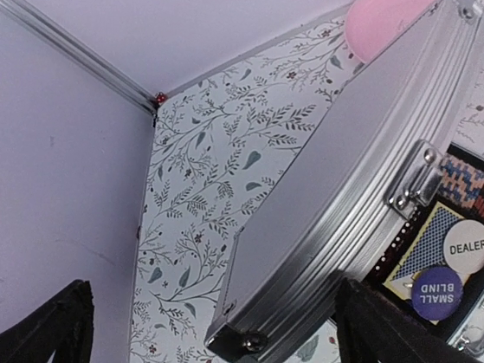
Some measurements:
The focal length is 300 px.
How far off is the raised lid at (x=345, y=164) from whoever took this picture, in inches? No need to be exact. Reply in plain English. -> In this image, the depth of the raised lid at (x=345, y=164) is roughly 4 in.
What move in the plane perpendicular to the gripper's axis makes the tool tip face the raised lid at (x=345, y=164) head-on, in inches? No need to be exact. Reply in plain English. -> The alignment correction needed for the raised lid at (x=345, y=164) in the end effector's frame is 2 in to the right and 2 in up.
